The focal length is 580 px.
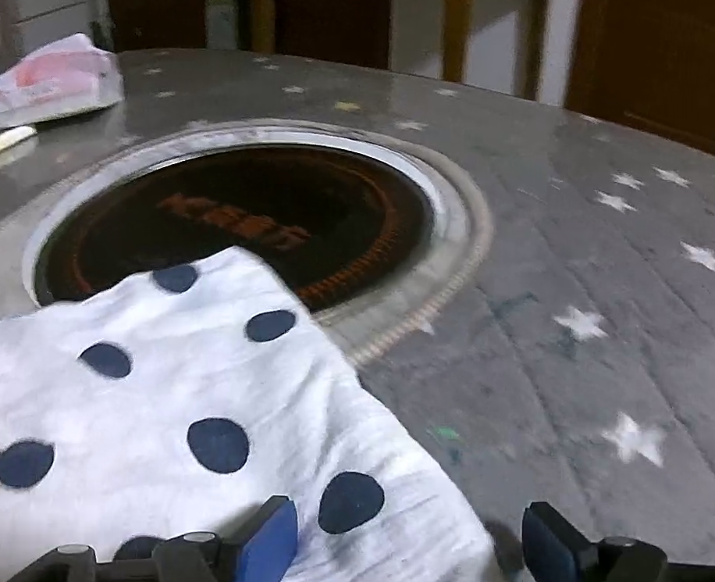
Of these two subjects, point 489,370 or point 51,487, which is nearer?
point 51,487

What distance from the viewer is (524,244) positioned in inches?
11.88

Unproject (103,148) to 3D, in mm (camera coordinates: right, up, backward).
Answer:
(-215, 125, -447)

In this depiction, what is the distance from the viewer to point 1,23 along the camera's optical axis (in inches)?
103.33

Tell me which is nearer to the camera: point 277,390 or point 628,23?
point 277,390

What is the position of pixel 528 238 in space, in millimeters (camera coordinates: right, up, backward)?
(93, 30, -308)

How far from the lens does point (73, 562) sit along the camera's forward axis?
7.4 cm

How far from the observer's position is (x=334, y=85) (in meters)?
0.563

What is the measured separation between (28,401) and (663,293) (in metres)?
0.285

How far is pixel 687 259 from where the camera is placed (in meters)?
0.294

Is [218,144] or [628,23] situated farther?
[628,23]

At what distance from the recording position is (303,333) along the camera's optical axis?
8.12 inches

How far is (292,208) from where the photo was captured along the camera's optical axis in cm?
34.4

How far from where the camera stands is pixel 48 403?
16.8 cm

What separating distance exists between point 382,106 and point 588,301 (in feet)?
1.010

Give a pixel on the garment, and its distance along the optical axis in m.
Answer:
(137, 426), 0.170 m

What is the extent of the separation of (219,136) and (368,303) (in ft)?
0.852

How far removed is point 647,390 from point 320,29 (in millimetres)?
2745

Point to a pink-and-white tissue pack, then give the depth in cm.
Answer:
(55, 83), 47.8 cm
